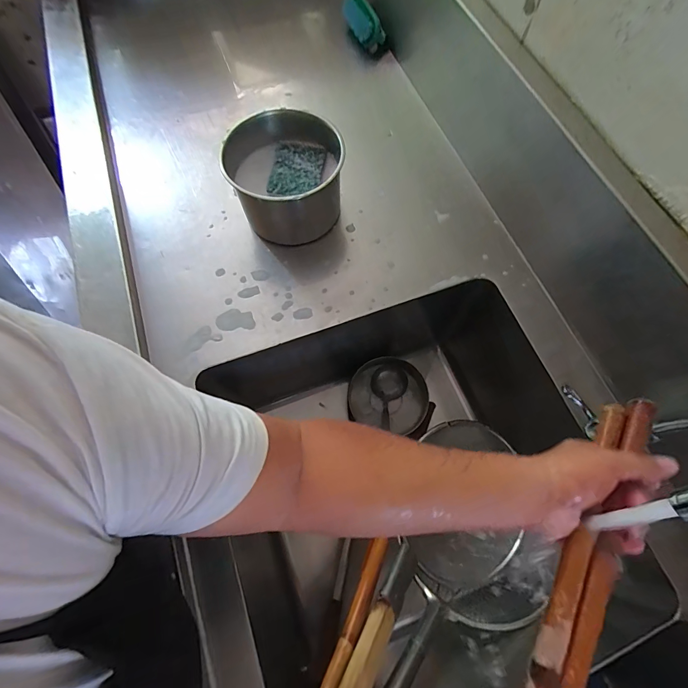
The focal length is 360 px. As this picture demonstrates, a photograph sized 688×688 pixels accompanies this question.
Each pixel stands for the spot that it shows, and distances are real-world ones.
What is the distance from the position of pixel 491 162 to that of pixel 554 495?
0.569 metres

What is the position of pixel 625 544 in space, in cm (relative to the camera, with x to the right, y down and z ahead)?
(24.8, 17.7, 31.9)

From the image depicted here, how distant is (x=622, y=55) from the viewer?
40.8 cm

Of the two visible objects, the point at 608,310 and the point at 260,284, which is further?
the point at 260,284

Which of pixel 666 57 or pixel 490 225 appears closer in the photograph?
pixel 666 57

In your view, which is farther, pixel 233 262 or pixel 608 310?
pixel 233 262

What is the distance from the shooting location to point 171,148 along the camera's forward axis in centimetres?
69.2

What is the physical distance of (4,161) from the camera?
1.039 metres

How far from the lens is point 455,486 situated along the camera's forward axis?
12.48 inches

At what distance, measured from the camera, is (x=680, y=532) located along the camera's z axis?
1.470 feet

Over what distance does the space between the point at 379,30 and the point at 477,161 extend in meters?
0.370

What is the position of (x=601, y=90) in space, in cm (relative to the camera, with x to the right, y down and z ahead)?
(31.1, -30.7, 43.9)

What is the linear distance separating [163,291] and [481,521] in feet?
1.798

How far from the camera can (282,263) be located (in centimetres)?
58.3

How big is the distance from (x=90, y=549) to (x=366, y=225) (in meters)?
0.544

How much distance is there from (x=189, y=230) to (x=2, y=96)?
838 mm

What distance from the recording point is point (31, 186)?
3.436 ft

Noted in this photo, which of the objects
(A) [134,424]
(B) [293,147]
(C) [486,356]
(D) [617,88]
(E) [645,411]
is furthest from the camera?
(C) [486,356]

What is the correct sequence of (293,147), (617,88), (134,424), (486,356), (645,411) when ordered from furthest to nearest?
(486,356), (293,147), (617,88), (645,411), (134,424)

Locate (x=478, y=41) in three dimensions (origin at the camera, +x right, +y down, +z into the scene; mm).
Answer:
(216, -487, 582)

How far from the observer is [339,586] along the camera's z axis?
2.053 feet

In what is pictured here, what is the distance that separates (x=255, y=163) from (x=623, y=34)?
1.589 feet

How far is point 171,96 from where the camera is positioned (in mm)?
1148
